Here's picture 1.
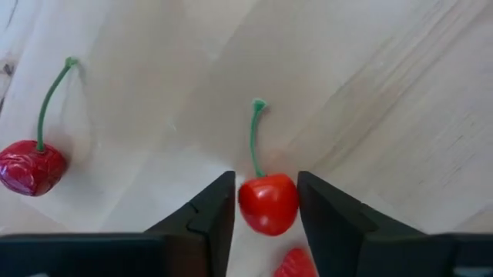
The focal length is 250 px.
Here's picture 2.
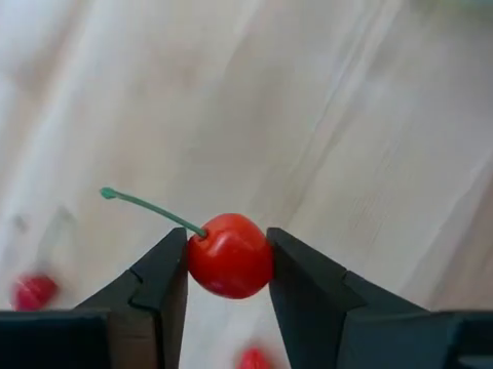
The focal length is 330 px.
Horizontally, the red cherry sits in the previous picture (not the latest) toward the left.
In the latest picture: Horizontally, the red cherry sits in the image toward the left.
